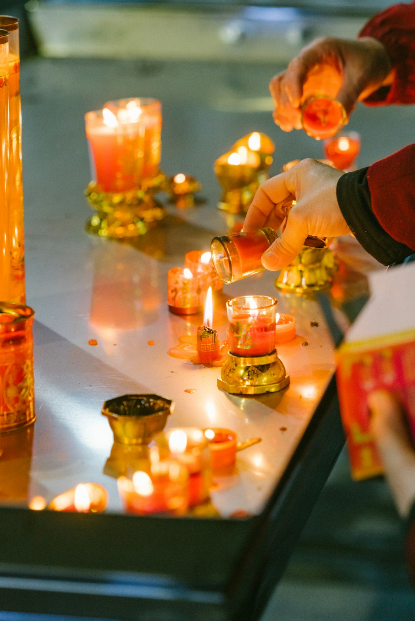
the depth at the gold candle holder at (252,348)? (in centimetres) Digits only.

105.1

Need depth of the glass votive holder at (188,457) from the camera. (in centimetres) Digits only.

89.8

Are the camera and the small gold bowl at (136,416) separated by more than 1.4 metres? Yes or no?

No.

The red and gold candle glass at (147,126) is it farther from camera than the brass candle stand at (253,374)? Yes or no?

Yes.

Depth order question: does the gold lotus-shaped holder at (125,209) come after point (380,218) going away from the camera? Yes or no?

Yes.

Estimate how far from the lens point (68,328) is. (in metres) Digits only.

1.220

